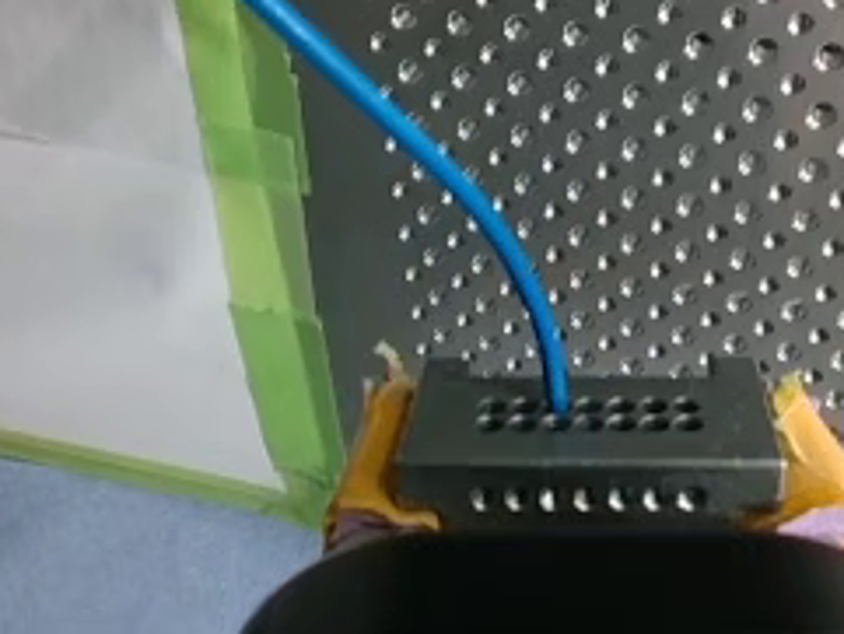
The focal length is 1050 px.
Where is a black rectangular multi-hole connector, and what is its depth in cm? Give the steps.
Location: (656, 457)
Edges: (400, 446), (775, 442)
Span in pixels = sqrt((775 - 400)^2 + (446 - 442)^2) = 375 px
Actual span: about 4.4 cm
Distance from the camera = focal length * actual span / span in pixels = 1050 * 4.4 / 375 = 12.3 cm
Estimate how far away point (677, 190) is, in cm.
36.7
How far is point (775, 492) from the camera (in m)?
0.121
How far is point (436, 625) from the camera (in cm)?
8.2
